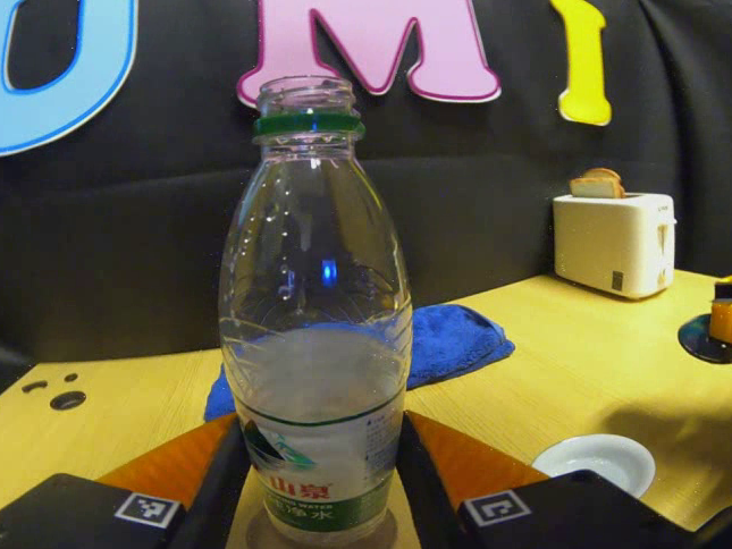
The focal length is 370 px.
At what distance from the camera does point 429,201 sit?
45.9 cm

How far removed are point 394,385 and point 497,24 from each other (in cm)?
55.1

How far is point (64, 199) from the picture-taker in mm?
292

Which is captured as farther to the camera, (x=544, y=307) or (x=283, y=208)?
(x=544, y=307)

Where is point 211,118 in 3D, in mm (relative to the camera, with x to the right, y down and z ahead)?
(-155, -181, 322)

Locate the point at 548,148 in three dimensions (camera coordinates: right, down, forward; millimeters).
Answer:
(296, -218, 499)

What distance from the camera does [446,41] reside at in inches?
14.57

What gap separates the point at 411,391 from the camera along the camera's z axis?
0.332 meters

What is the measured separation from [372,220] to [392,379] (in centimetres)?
5.3

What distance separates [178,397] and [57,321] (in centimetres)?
21.3

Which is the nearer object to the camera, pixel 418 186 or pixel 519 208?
pixel 418 186

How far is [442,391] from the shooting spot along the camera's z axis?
0.324 meters

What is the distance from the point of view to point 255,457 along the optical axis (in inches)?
4.33

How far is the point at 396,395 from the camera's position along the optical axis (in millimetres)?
109

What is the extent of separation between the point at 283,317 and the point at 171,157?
1.077 feet

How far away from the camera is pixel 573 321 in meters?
0.426

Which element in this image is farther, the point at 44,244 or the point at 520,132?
the point at 520,132
